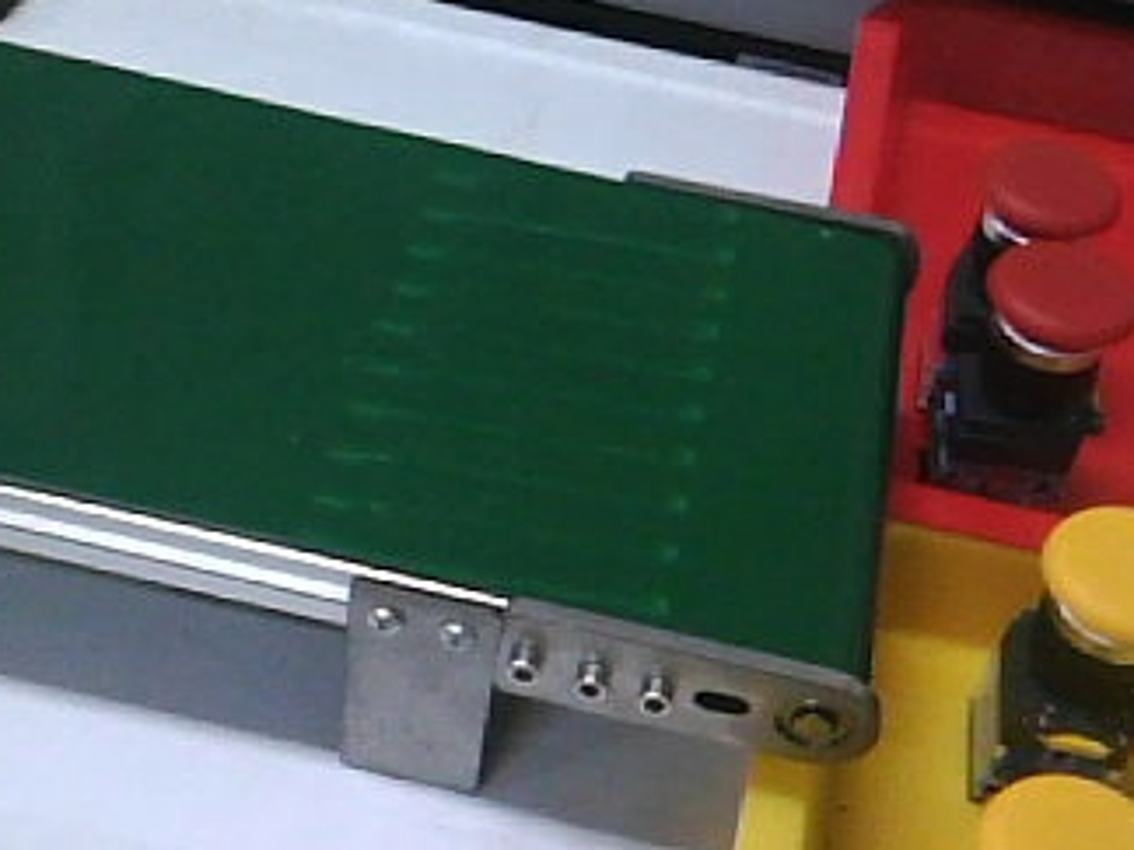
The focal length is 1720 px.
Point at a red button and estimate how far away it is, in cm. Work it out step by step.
Pixel: (1051, 187)
Endpoints: (985, 187), (1118, 187)
Span in pixels = 1118 - 985 = 133 px
True span ~ 3.5 cm
Depth = focal length * true span / span in pixels = 1720 * 3.5 / 133 = 45.3 cm
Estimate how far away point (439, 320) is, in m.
0.412
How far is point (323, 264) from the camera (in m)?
0.421
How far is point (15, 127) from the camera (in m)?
0.443
